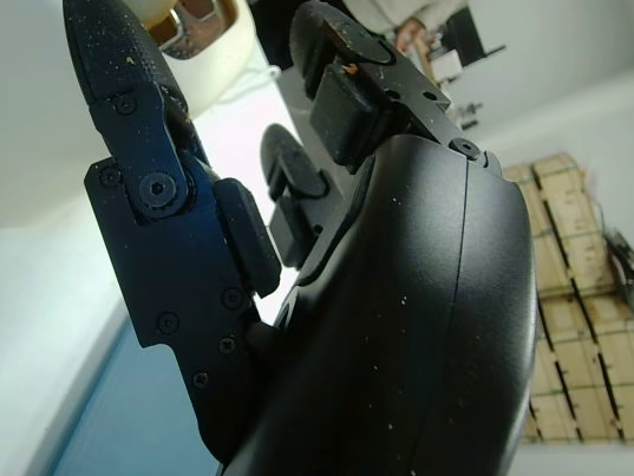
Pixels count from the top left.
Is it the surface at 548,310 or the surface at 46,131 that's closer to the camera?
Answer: surface at 46,131
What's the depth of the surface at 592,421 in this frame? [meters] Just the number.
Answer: 3.01
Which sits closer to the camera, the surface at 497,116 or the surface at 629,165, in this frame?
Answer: surface at 629,165
